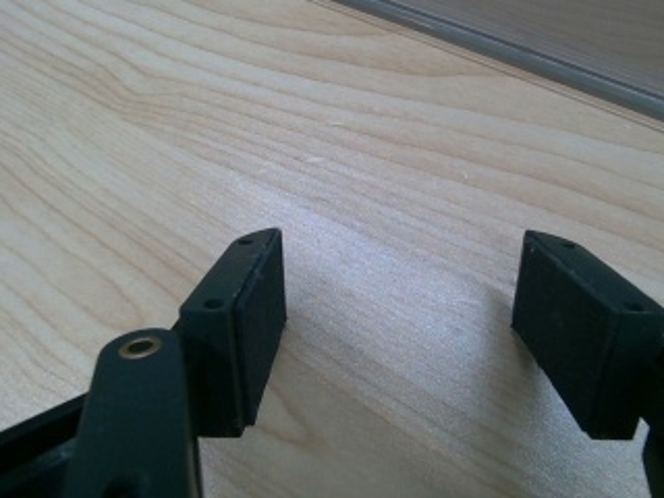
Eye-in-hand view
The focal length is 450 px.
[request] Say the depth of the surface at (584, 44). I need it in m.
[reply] about 0.150 metres
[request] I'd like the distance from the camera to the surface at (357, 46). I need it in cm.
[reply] about 15.7 centimetres
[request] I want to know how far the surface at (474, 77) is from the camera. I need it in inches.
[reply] about 5.7 inches
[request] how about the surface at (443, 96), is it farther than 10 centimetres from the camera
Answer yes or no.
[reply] yes
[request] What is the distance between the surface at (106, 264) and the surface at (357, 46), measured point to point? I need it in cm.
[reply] about 10.7 centimetres
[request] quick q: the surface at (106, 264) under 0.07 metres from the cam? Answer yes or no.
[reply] no
